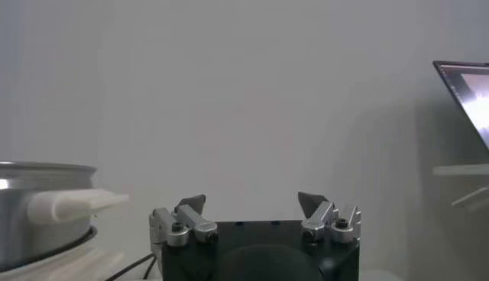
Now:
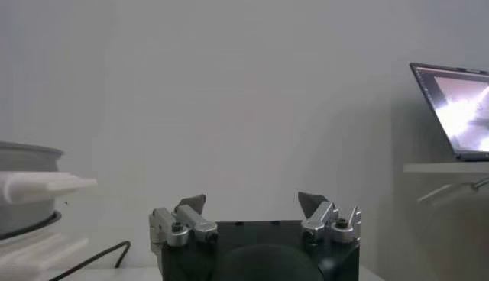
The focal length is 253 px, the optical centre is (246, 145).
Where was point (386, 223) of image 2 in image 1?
[418, 228]
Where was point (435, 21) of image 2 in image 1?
[458, 16]
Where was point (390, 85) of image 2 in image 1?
[412, 86]
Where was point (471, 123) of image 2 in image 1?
out of view
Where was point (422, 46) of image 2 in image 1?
[444, 43]
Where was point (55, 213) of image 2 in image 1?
[91, 228]
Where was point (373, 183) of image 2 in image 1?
[400, 187]
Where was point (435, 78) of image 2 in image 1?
[462, 75]
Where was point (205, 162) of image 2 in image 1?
[228, 171]
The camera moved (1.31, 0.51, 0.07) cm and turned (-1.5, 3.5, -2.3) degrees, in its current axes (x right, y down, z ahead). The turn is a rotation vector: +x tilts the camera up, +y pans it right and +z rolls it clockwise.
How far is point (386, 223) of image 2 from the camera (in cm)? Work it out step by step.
Match in image 1: (418, 228)
Lens distortion: small
Without the rotation = (418, 228) rotated by (1.5, -3.5, 2.3) degrees = (392, 224)
Disparity in x = 392 - 386 = 6 px, too small to triangulate
Depth: about 60.6 cm
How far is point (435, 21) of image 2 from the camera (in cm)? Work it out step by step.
Match in image 1: (458, 16)
Lens distortion: small
Without the rotation = (458, 16) rotated by (1.5, -3.5, 2.3) degrees = (440, 22)
Disparity in x = 440 - 435 = 5 px, too small to triangulate
Depth: about 69.1 cm
